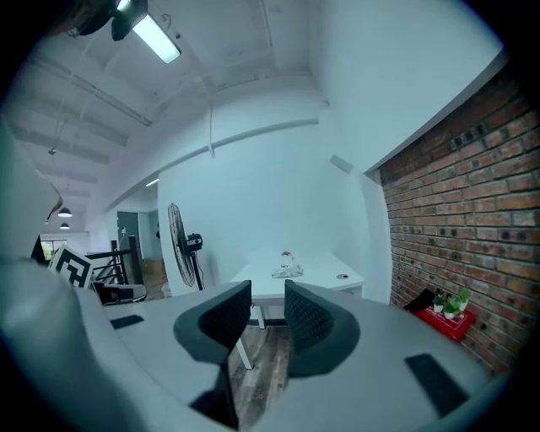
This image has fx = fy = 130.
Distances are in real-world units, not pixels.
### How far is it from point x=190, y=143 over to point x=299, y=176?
Approx. 137.4 centimeters.

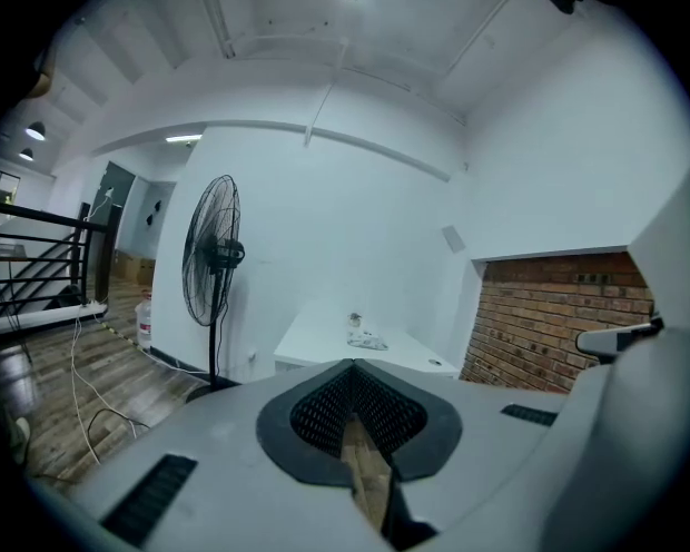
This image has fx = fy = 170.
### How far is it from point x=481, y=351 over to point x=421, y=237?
Approx. 93.0 centimeters.

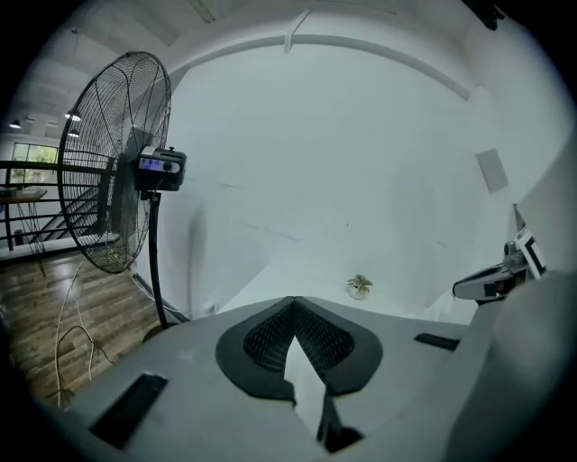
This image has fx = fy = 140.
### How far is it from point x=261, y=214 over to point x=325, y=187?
Approx. 27.1 centimeters.

